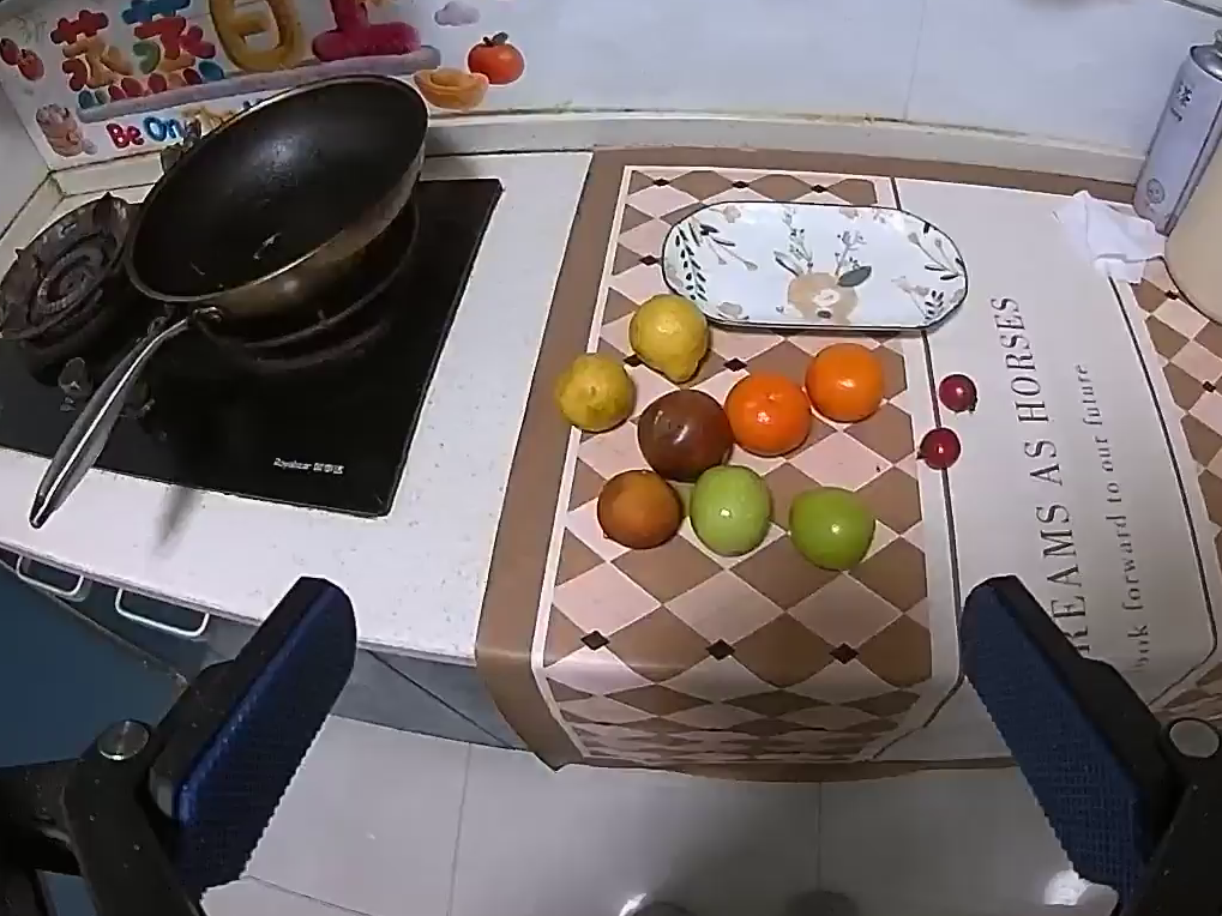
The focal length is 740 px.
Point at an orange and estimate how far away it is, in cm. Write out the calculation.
Location: (768, 409)
Endpoints: (727, 414), (811, 414)
Span in the image = 811 − 727 = 84 px
True span ≈ 6.2 cm
Distance = focal length × true span / span in the image = 740 × 6.2 / 84 = 54.6 cm
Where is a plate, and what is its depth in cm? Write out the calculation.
Location: (754, 263)
Endpoints: (662, 261), (966, 273)
Span in the image = √((966 − 662)² + (273 − 261)²) = 304 px
True span ≈ 27.9 cm
Distance = focal length × true span / span in the image = 740 × 27.9 / 304 = 67.9 cm
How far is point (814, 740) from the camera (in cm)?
53.0
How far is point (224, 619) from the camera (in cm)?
49.1
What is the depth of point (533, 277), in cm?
67.5
